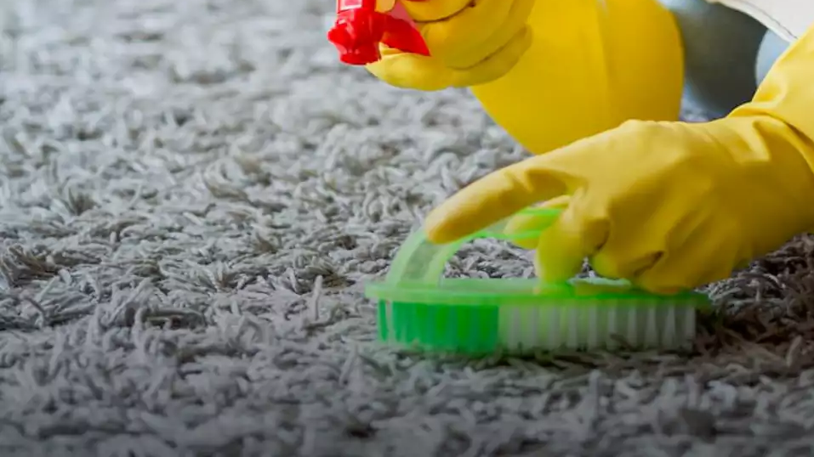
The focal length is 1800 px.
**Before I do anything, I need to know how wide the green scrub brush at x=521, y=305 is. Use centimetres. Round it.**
6 centimetres

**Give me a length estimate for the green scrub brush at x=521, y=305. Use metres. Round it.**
0.14 metres

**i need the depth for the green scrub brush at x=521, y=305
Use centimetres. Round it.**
76 centimetres

